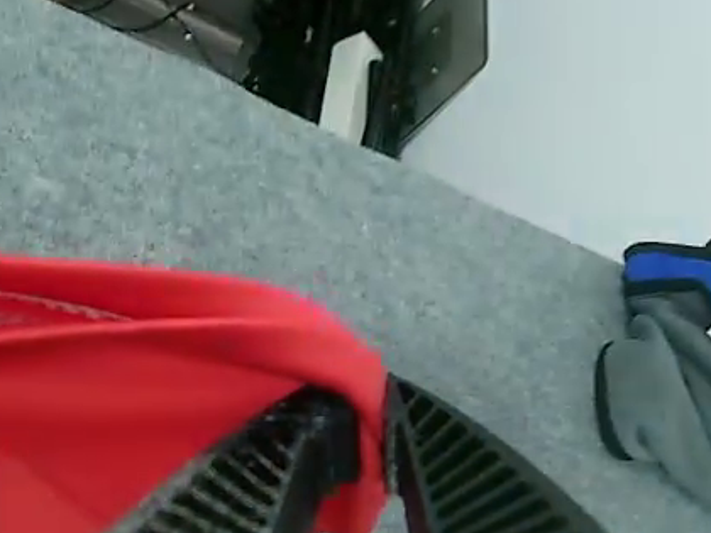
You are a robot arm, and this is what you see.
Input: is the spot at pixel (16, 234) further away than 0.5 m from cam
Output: no
